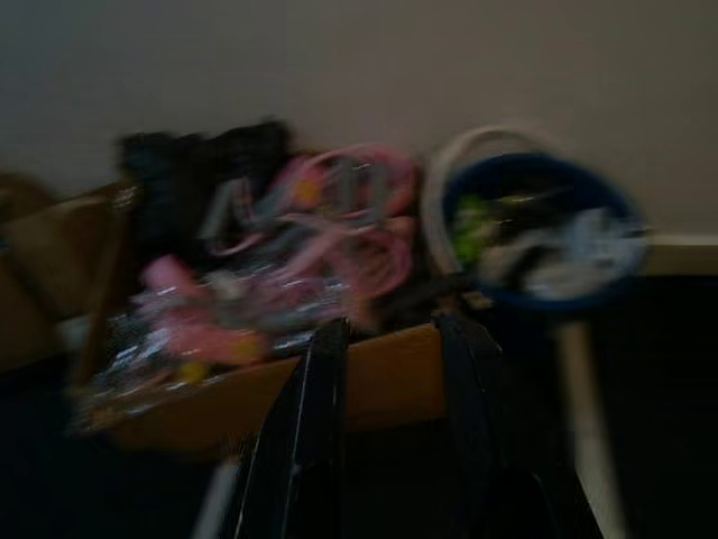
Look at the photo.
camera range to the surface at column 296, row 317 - 60.0 centimetres
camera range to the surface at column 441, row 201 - 69.0 centimetres
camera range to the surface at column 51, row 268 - 87.7 centimetres
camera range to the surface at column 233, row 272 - 66.7 centimetres
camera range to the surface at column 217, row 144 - 75.8 centimetres
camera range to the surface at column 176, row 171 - 70.4 centimetres
